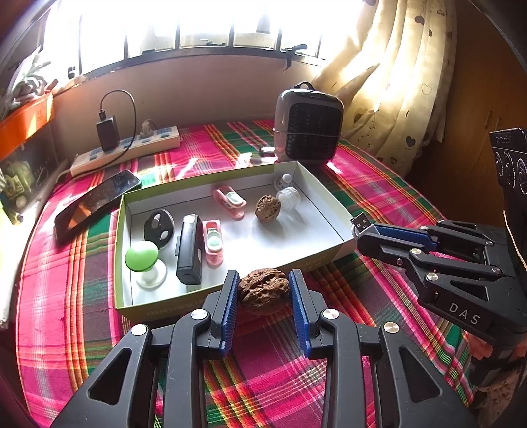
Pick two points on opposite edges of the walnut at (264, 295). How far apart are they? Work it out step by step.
True span ≈ 2.6 cm
Edge pixels: (262, 268), (266, 315)
Span in the image = √((266 − 262)² + (315 − 268)²) = 47 px
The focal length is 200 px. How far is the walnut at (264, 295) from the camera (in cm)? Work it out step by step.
Distance from the camera = focal length × true span ÷ span in the image = 200 × 2.6 ÷ 47 = 11.1 cm
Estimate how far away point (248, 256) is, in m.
0.202
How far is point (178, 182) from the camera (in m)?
0.224
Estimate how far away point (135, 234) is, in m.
0.201
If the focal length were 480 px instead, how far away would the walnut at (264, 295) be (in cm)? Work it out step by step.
Distance from the camera = focal length × true span ÷ span in the image = 480 × 2.6 ÷ 47 = 26.6 cm
